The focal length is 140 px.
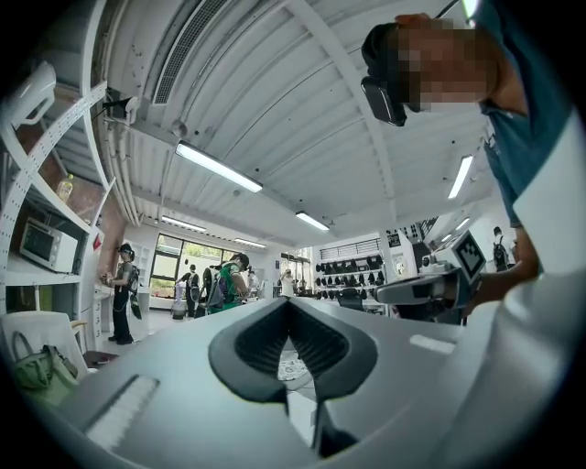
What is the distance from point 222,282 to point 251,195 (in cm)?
187.4

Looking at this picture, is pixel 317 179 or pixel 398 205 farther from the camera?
pixel 398 205

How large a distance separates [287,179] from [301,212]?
0.681 metres

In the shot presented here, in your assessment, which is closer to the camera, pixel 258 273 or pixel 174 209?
pixel 174 209

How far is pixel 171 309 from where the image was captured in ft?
9.831

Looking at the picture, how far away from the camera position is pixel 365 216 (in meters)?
3.566

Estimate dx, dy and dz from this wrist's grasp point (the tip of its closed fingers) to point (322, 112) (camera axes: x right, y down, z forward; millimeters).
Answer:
(364, -1395, 1114)

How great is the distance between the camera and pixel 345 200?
9.374ft

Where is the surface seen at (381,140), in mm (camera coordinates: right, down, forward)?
(1118, -1121, 1309)

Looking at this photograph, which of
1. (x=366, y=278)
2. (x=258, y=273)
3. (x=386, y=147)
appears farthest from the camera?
(x=258, y=273)

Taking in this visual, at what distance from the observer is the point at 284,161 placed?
192.4 cm

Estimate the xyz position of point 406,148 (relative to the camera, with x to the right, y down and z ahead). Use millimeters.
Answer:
(1745, -1257, 1506)

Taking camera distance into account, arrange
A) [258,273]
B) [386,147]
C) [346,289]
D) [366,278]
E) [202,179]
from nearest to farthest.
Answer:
[386,147]
[202,179]
[346,289]
[366,278]
[258,273]

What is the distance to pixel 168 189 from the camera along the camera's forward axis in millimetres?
2282

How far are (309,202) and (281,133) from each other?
167.1cm

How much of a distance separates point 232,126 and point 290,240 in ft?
14.810

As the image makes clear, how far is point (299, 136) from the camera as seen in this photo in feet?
5.046

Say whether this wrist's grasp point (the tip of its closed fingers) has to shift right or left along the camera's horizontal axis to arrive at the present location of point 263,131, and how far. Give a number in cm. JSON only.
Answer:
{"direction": "left", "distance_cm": 32.5}

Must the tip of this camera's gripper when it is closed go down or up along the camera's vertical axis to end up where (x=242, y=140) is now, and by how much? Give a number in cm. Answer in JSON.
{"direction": "up", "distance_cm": 125.2}

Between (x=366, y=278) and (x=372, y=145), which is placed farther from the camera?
(x=366, y=278)

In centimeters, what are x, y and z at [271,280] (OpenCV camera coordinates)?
(-86.4, 233.7, 648.1)

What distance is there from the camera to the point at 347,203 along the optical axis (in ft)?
9.766

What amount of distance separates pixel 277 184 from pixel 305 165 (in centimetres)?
63.0

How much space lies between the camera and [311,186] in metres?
2.453

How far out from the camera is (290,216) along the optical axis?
360.7 cm

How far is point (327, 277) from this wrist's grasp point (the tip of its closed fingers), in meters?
4.268

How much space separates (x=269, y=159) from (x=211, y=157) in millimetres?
834
